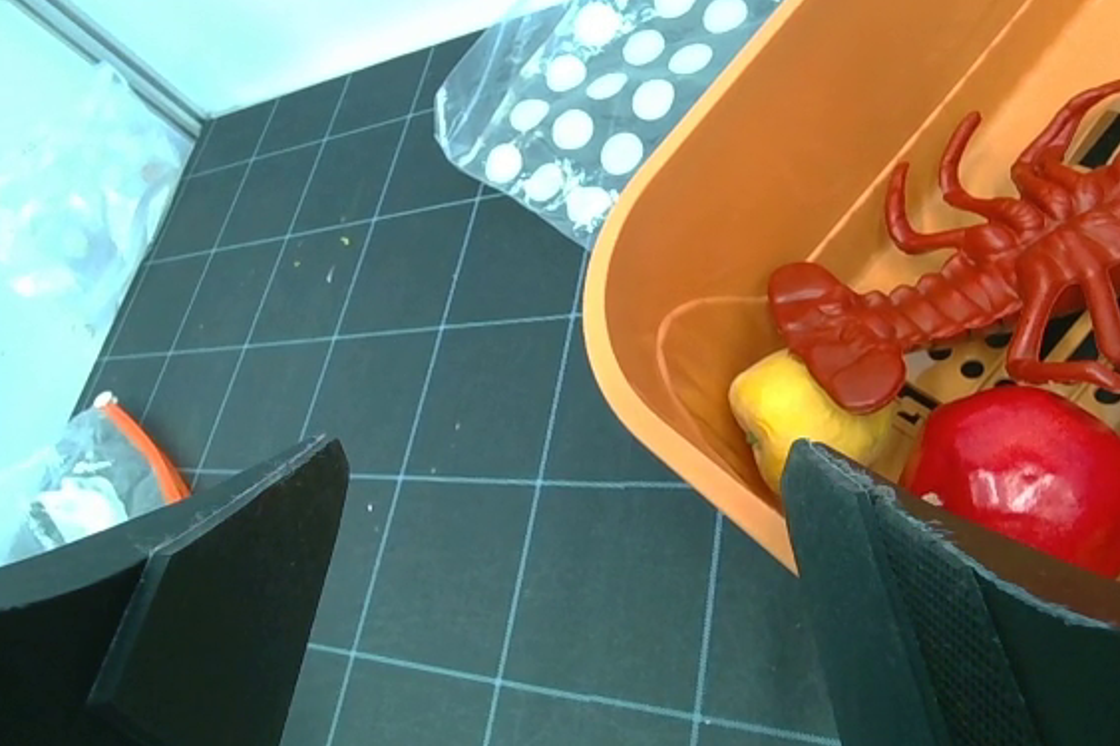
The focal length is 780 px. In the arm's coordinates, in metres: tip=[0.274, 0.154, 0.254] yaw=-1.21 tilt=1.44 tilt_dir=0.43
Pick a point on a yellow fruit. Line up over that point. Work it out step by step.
Yellow fruit: at (780, 406)
Where the gripper would land: (843, 672)
Error right in the image ~ 0.009 m, after correcting for the viewing angle (in raw pixels, the point is left of the landing spot)
Error up in the image ~ 0.084 m
Image right, in the arm's axes = (cos(yaw), sin(yaw)) = (cos(-1.21), sin(-1.21)) = (0.353, -0.936)
Image up, in the arm's axes = (-sin(yaw), cos(yaw)) = (0.936, 0.353)
Move = error right * image right + error up * image up = 0.009 * (0.353, -0.936) + 0.084 * (0.936, 0.353) = (0.082, 0.021) m
New position = tip + move = (0.274, 0.154) + (0.082, 0.021) = (0.356, 0.175) m
Length of the move = sqrt(0.082**2 + 0.021**2) = 0.085 m
Lined up to begin with (within 0.02 m)? 0.085 >= 0.02, so no
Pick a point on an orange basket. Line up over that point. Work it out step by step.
Orange basket: at (997, 4)
Where the gripper would land: (843, 672)
Error right in the image ~ 0.132 m
Error up in the image ~ 0.253 m
Image right, in the arm's axes = (cos(yaw), sin(yaw)) = (cos(-1.21), sin(-1.21)) = (0.353, -0.936)
Image up, in the arm's axes = (-sin(yaw), cos(yaw)) = (0.936, 0.353)
Move = error right * image right + error up * image up = 0.132 * (0.353, -0.936) + 0.253 * (0.936, 0.353) = (0.283, -0.034) m
New position = tip + move = (0.274, 0.154) + (0.283, -0.034) = (0.557, 0.120) m
Length of the move = sqrt(0.283**2 + (-0.034)**2) = 0.285 m
Lined up to begin with (within 0.02 m)? 0.285 >= 0.02, so no
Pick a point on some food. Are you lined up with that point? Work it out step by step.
Food: at (1015, 460)
Where the gripper would land: (843, 672)
Error right in the image ~ 0.082 m
Error up in the image ~ 0.041 m
Image right, in the arm's axes = (cos(yaw), sin(yaw)) = (cos(-1.21), sin(-1.21)) = (0.353, -0.936)
Image up, in the arm's axes = (-sin(yaw), cos(yaw)) = (0.936, 0.353)
Move = error right * image right + error up * image up = 0.082 * (0.353, -0.936) + 0.041 * (0.936, 0.353) = (0.067, -0.062) m
New position = tip + move = (0.274, 0.154) + (0.067, -0.062) = (0.341, 0.092) m
Length of the move = sqrt(0.067**2 + (-0.062)**2) = 0.091 m
Lined up (within 0.02 m)? 0.091 >= 0.02, so no
